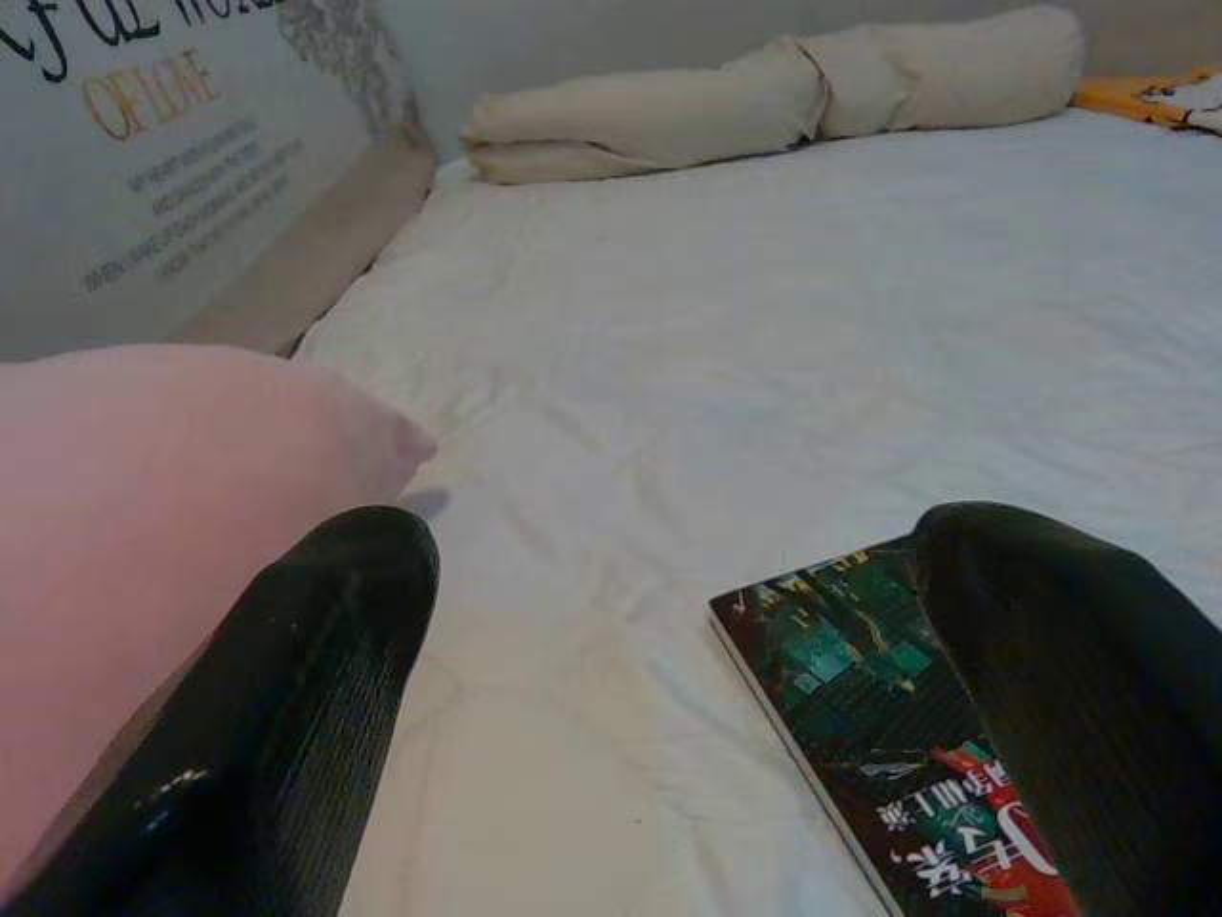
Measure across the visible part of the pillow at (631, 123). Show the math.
True span ≈ 50.7 cm
Edges: (469, 155), (821, 87)
Span in pixels = √((821 - 469)² + (155 - 87)²) = 359 px
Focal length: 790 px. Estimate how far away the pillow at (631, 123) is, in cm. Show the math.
Distance = focal length · true span / span in pixels = 790 · 50.7 / 359 = 111.6 cm
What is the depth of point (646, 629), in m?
0.373
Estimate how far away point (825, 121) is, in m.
1.102
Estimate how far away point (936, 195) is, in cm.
85.5
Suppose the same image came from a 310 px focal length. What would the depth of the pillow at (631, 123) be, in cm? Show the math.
Distance = focal length · true span / span in pixels = 310 · 50.7 / 359 = 43.8 cm
